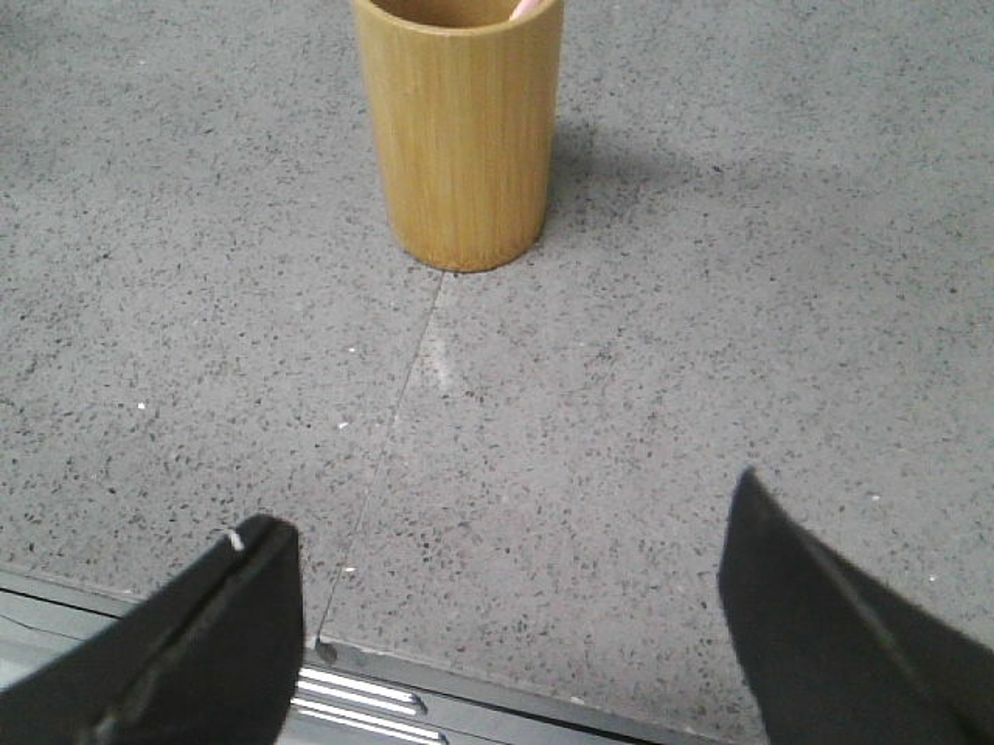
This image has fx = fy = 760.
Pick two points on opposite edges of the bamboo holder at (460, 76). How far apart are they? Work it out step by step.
True size ≈ 7.6 cm
Edge pixels: (375, 135), (552, 135)
Size in the image = 552 - 375 = 177 px
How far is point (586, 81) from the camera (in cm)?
44.9
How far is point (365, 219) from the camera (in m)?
0.393
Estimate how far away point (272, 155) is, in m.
0.418
